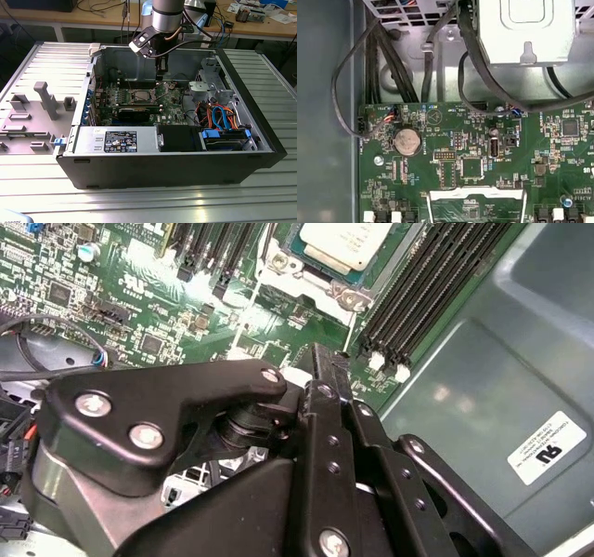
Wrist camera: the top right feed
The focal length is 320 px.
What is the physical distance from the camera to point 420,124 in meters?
0.245

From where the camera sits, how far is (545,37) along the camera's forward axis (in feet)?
0.526

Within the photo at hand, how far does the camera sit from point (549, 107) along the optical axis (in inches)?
8.98

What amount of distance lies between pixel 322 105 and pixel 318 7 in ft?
0.198

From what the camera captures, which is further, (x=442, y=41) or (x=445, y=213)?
(x=442, y=41)

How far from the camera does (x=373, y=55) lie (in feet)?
0.870

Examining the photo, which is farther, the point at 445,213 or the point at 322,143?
the point at 445,213

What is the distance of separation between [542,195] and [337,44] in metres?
0.185

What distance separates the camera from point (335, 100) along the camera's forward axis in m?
0.208

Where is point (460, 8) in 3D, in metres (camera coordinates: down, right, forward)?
(-0.061, 0.009, 0.189)

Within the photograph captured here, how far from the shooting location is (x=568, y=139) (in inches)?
9.22

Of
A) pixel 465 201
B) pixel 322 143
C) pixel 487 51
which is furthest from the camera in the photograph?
pixel 465 201

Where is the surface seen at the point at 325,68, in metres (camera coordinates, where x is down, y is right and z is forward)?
(-0.027, -0.077, 0.204)

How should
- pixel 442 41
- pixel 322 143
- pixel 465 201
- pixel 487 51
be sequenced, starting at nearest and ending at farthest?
pixel 487 51, pixel 322 143, pixel 465 201, pixel 442 41

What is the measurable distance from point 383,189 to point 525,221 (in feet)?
0.362

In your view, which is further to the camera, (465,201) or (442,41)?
(442,41)

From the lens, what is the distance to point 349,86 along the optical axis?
0.781 ft

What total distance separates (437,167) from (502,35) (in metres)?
0.119

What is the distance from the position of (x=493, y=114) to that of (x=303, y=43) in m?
0.136

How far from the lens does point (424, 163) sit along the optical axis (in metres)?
0.242

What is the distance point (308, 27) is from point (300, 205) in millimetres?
100

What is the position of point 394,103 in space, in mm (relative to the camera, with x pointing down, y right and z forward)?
(-7, -43, 266)

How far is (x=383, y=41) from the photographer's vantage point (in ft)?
0.838
